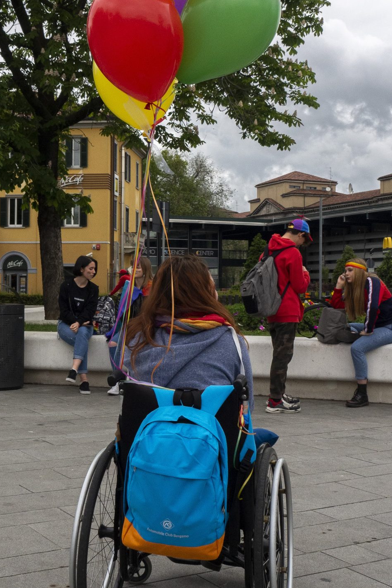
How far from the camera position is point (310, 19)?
54.1ft

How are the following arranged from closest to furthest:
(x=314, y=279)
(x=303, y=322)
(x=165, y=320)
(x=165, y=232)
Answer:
1. (x=165, y=320)
2. (x=165, y=232)
3. (x=303, y=322)
4. (x=314, y=279)

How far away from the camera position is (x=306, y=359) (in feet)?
30.0

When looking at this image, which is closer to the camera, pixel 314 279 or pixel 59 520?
pixel 59 520

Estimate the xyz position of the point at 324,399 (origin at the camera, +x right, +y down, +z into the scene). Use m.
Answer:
(1.52, 1.23, 9.33)

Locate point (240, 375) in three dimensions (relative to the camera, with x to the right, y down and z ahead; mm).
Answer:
(177, 320, 3130)

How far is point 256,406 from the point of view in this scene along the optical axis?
8846 millimetres

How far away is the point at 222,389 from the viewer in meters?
2.96

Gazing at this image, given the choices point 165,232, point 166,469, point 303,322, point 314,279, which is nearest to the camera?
point 166,469

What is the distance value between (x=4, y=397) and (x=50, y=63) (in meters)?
8.30

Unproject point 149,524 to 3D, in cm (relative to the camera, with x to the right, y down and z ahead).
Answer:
(-17, 82, 283)

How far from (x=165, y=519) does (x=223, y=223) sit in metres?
54.8

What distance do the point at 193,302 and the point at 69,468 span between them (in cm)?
296

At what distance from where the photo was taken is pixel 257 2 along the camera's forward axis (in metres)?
4.52

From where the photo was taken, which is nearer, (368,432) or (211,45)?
(211,45)

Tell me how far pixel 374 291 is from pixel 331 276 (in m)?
41.6

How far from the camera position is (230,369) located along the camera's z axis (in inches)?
126

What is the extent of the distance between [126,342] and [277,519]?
3.11 feet

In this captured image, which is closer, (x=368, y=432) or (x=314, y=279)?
(x=368, y=432)

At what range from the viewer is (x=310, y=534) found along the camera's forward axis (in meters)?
4.45

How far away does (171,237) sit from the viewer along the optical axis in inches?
2315

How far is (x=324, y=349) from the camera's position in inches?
357

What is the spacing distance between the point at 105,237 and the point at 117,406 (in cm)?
3936
